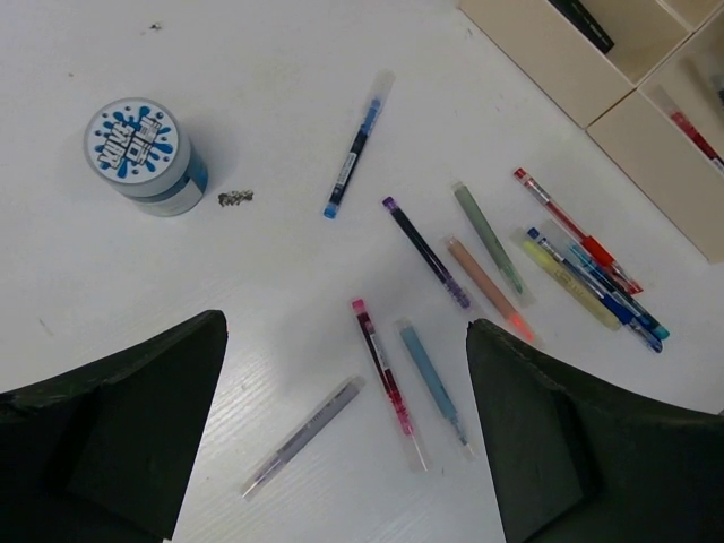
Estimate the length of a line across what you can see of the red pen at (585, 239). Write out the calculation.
True size ≈ 14.8 cm
Edges: (516, 170), (638, 292)
Size in the image = sqrt((638 - 516)^2 + (292 - 170)^2) = 173 px
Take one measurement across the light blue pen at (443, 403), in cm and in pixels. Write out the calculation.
True size ≈ 12.1 cm
Edges: (400, 319), (471, 456)
Size in the image = sqrt((471 - 400)^2 + (456 - 319)^2) = 154 px
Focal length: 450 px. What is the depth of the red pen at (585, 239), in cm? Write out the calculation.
Depth = focal length * true size / size in the image = 450 * 14.8 / 173 = 38.5 cm
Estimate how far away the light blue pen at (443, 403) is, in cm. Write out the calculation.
Depth = focal length * true size / size in the image = 450 * 12.1 / 154 = 35.4 cm
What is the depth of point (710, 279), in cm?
39.2
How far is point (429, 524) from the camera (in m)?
0.34
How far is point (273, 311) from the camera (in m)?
0.35
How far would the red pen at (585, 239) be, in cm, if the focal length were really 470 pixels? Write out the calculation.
Depth = focal length * true size / size in the image = 470 * 14.8 / 173 = 40.2 cm
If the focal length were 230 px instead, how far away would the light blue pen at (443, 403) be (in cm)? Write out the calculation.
Depth = focal length * true size / size in the image = 230 * 12.1 / 154 = 18.1 cm
